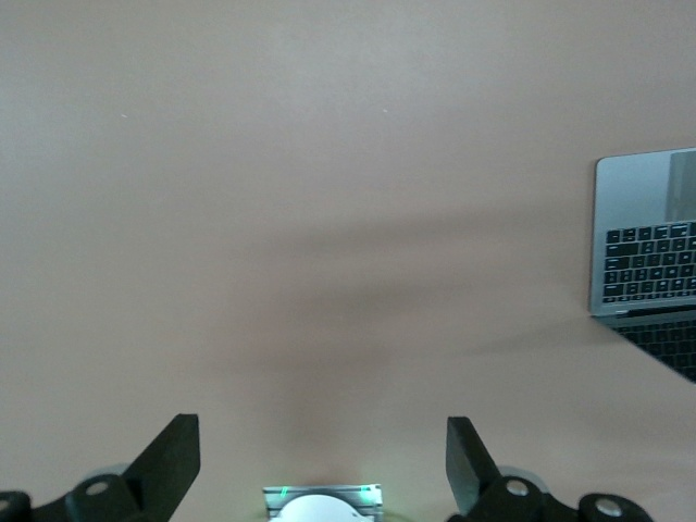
Q: Estimate how far from the lens the laptop is.
A: Approximately 53 centimetres
